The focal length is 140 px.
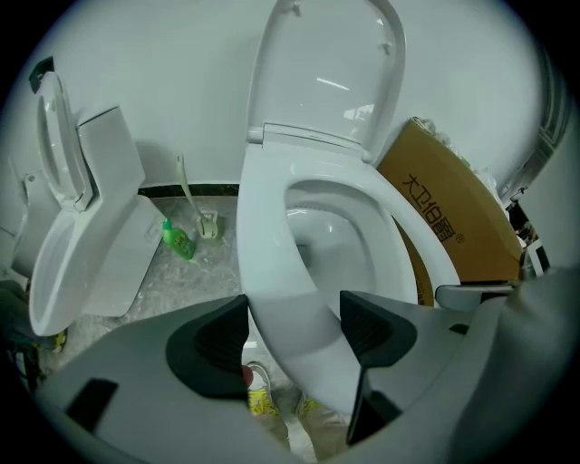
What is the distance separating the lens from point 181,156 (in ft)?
1.02

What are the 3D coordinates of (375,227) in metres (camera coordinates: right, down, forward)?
(0.206, -0.005, 0.308)

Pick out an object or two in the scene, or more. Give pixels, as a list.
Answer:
- seat ring (272,245)

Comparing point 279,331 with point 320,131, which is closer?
point 279,331

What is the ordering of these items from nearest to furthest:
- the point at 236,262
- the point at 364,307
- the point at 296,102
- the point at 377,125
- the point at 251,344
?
the point at 364,307
the point at 296,102
the point at 377,125
the point at 251,344
the point at 236,262

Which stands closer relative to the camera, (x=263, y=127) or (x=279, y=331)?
(x=279, y=331)

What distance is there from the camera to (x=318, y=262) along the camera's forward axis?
46.4 centimetres

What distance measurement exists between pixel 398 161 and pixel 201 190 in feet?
3.58

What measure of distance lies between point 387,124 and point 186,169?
0.88 m

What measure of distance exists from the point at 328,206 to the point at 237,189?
57.7 cm

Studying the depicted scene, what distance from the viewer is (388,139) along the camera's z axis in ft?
1.82

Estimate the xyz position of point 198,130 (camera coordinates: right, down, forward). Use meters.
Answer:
(-0.395, -0.422, 0.443)

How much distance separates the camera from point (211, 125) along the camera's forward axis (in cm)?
43.8

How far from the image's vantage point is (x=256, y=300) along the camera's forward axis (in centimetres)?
8.9

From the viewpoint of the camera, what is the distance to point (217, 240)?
61.3 centimetres

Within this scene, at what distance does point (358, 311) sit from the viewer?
6.5 centimetres

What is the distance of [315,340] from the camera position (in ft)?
0.25

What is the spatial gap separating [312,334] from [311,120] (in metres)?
0.43
